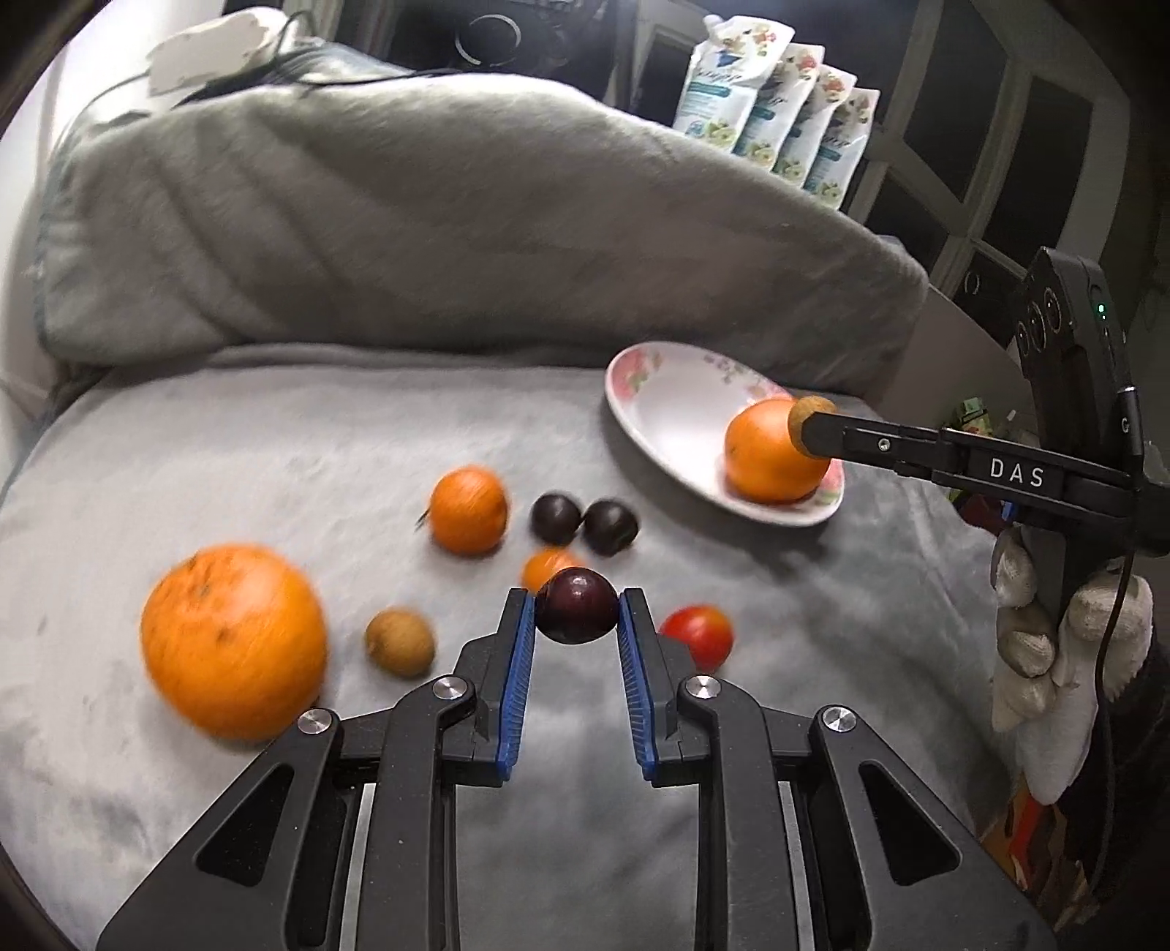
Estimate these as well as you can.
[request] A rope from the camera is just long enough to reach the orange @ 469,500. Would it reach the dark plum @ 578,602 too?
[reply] Yes
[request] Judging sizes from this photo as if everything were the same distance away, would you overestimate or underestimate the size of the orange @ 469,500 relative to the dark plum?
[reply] Underestimate
